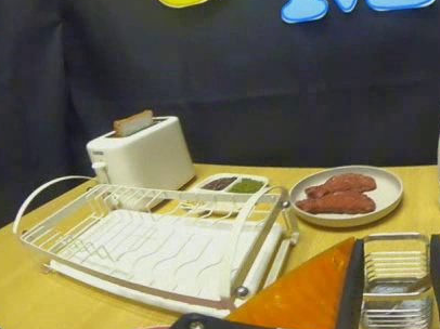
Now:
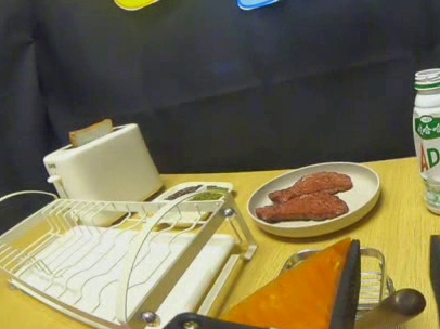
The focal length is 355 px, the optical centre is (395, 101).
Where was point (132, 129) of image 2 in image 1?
[173, 121]
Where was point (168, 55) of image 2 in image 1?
[209, 56]
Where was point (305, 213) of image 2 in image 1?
[339, 207]
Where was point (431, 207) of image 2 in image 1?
out of view
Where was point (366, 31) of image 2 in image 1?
[397, 55]
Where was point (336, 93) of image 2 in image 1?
[364, 105]
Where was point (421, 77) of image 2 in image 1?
out of view
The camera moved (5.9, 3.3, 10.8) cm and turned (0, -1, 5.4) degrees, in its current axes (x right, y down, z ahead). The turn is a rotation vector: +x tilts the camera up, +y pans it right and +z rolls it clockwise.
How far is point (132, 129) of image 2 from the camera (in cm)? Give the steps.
Match in image 1: (173, 121)
Lens distortion: too large to triangulate
Depth ≈ 55.8 cm
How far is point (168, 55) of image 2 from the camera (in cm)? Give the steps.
Match in image 1: (209, 56)
Lens distortion: too large to triangulate
Depth ≈ 67.0 cm
